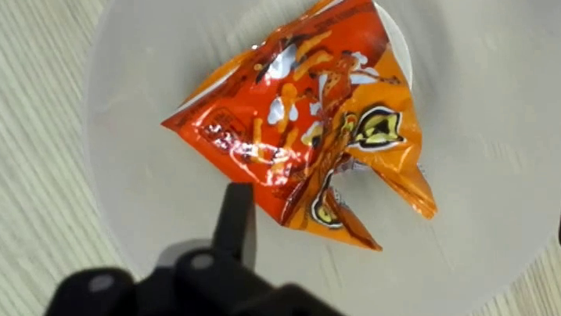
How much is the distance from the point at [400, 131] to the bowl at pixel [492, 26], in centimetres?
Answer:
6.9 cm
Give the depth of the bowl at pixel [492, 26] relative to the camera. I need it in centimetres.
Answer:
25.9 cm
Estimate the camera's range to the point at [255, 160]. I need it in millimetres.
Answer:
258 mm
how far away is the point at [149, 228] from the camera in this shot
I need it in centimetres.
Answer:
23.4 cm
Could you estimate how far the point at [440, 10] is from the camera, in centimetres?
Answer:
29.1 cm
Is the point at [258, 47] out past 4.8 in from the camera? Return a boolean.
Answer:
True
